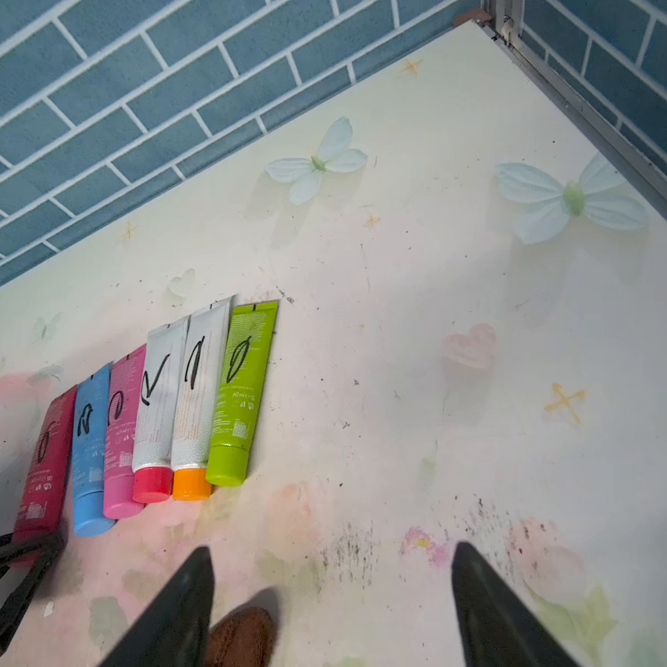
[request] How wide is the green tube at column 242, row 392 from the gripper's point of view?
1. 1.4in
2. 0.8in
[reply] 1
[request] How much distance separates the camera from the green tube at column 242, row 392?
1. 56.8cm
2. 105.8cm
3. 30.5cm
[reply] 3
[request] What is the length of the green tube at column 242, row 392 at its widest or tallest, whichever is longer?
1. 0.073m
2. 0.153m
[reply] 2
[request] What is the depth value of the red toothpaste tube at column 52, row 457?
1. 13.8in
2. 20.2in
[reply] 1
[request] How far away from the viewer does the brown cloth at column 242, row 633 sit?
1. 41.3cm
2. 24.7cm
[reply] 2
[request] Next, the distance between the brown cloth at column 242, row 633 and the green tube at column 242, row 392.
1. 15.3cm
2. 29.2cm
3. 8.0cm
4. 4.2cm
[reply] 1
